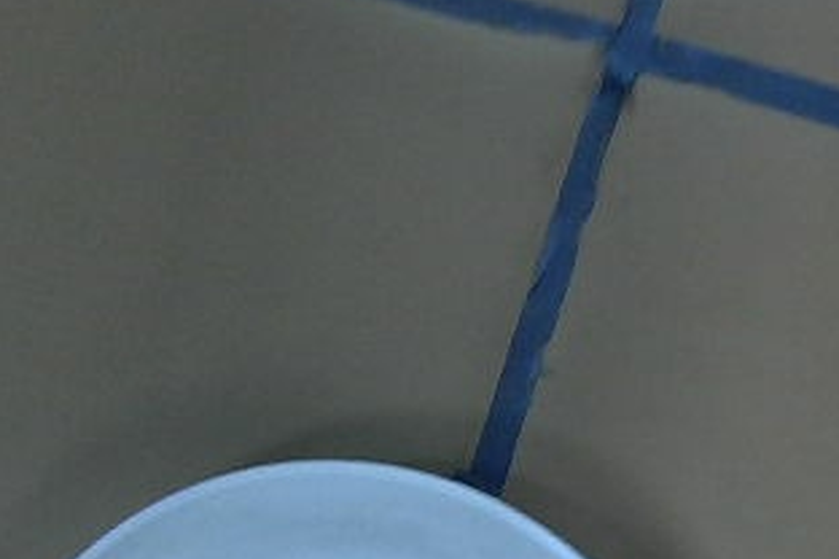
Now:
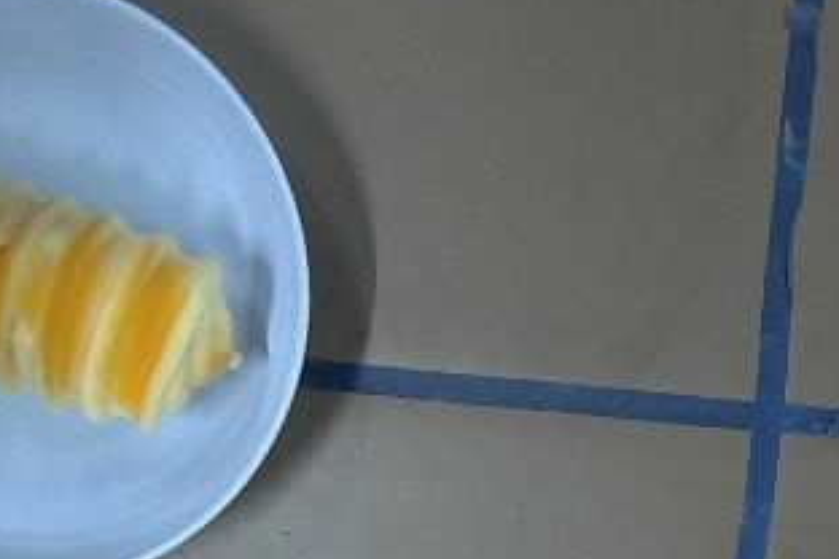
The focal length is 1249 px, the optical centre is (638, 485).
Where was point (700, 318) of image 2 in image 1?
out of view
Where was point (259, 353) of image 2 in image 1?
out of view
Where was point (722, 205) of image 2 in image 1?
out of view
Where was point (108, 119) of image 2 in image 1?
out of view
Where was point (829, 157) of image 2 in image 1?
out of view
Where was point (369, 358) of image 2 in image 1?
out of view
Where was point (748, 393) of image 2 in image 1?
out of view
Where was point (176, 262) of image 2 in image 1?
out of view
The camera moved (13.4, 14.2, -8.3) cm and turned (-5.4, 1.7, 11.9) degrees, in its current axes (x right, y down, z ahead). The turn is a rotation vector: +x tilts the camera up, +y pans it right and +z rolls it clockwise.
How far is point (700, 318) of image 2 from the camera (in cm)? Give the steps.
In image 1: out of view, so can't triangulate
Estimated depth ≈ 41.8 cm
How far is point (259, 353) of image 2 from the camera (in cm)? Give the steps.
In image 1: out of view, so can't triangulate
Estimated depth ≈ 42.1 cm
